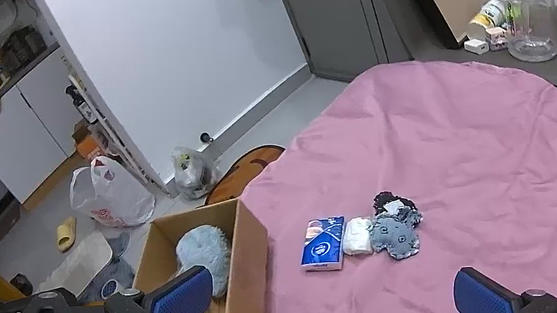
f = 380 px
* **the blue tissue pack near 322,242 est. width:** 5.1 centimetres
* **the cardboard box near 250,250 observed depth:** 45.3 centimetres
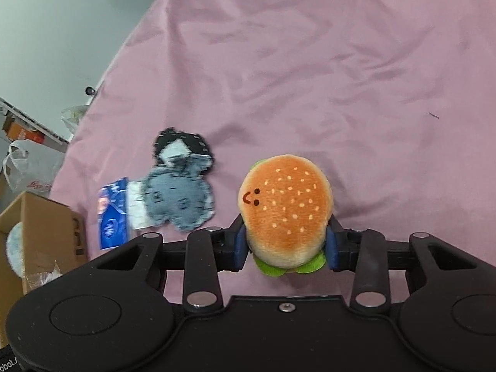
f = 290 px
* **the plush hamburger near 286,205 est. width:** 3.9 centimetres
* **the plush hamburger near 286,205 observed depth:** 11.5 centimetres
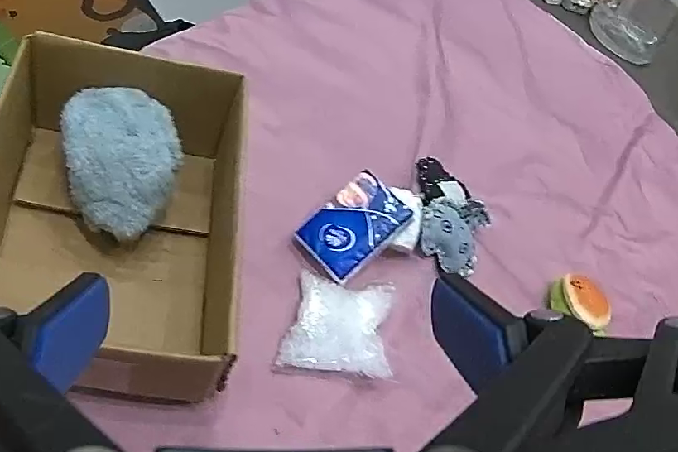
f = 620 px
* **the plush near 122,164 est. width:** 7.5 centimetres
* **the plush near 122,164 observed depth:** 37.1 centimetres
